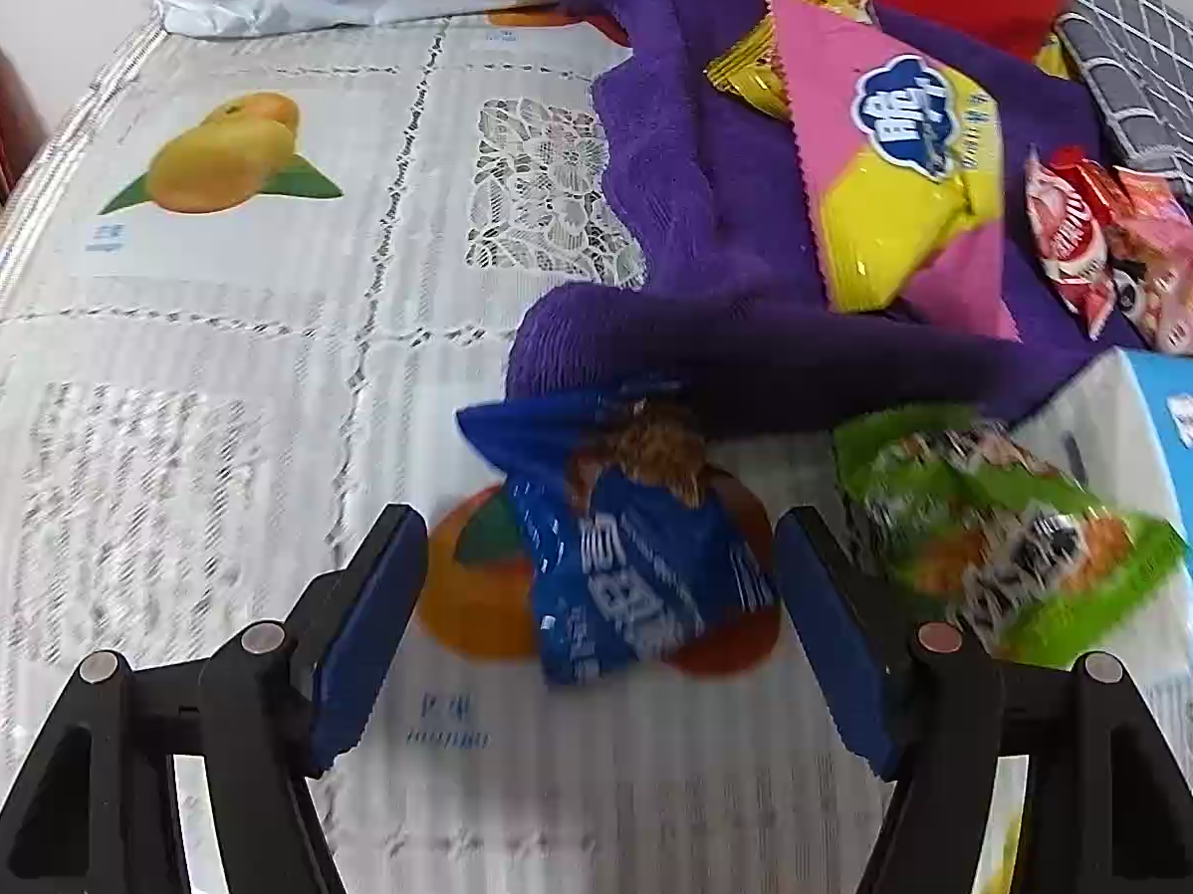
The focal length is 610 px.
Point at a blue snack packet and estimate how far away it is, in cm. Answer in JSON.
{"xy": [641, 561], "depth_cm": 11.4}
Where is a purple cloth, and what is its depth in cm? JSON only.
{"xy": [730, 315], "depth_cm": 12.2}
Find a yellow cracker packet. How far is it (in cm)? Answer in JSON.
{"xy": [747, 72], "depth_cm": 20.6}
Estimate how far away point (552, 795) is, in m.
0.102
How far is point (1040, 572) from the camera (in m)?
0.095
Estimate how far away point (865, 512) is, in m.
0.117
